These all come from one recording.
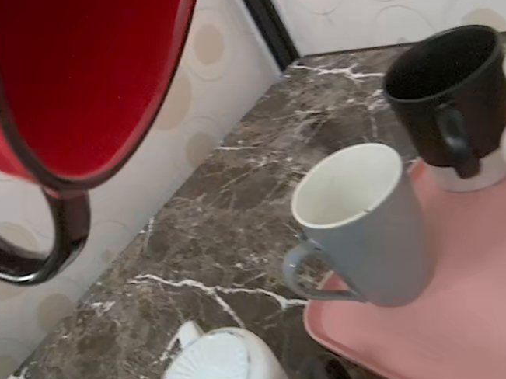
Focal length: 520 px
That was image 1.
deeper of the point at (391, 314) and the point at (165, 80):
point at (391, 314)
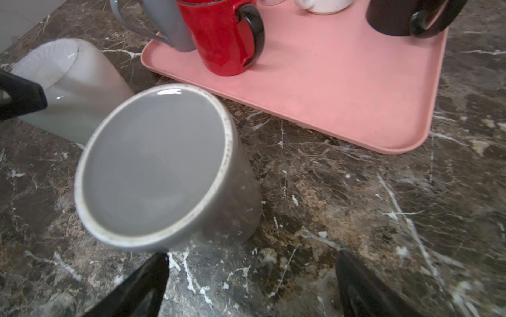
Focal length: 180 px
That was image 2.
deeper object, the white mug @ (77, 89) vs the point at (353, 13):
point at (353, 13)
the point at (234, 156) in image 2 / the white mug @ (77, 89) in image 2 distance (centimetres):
17.8
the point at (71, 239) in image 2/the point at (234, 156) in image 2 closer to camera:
point at (234, 156) in image 2
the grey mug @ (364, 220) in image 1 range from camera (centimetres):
36.1
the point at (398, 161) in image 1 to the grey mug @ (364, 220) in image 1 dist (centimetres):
5.0
